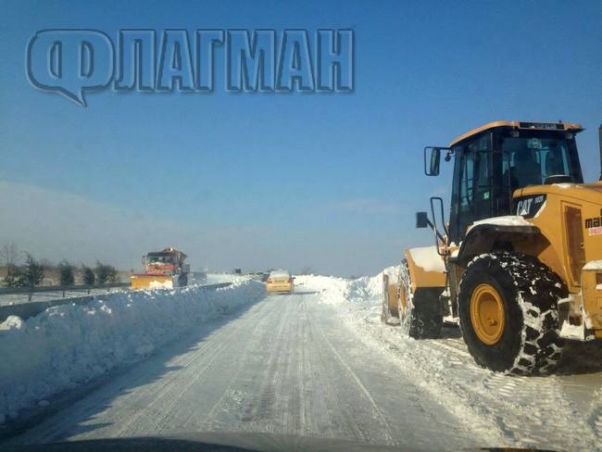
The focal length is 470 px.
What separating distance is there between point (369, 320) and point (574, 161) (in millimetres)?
7161

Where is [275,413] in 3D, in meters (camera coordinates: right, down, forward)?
(-0.25, 1.84, 4.60)

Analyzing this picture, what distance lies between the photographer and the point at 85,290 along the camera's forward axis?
118 ft

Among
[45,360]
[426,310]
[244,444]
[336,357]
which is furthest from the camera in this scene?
[426,310]

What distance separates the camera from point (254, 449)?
267cm

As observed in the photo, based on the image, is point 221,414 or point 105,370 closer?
point 221,414

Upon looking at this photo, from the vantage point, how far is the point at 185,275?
39656 mm

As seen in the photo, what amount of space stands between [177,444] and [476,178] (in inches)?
253

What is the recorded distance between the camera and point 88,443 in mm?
2859

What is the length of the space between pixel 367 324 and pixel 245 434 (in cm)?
907

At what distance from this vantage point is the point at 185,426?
13.8ft

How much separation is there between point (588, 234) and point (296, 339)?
5972 mm

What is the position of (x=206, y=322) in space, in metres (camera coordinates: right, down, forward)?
(-2.70, 2.78, 13.46)

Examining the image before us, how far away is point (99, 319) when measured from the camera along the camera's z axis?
8.52 metres

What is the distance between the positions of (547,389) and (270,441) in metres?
3.57

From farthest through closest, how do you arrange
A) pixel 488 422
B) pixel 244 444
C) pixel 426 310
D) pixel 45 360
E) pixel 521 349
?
pixel 426 310, pixel 45 360, pixel 521 349, pixel 488 422, pixel 244 444

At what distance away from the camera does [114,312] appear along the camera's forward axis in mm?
9344

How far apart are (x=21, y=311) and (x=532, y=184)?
8.81 metres

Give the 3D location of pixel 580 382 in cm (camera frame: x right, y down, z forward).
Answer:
(315, 177, 530)

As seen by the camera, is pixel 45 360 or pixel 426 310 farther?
pixel 426 310

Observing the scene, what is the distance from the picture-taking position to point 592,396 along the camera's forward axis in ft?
15.7

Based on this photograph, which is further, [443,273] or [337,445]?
[443,273]

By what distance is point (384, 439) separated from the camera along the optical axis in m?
3.86
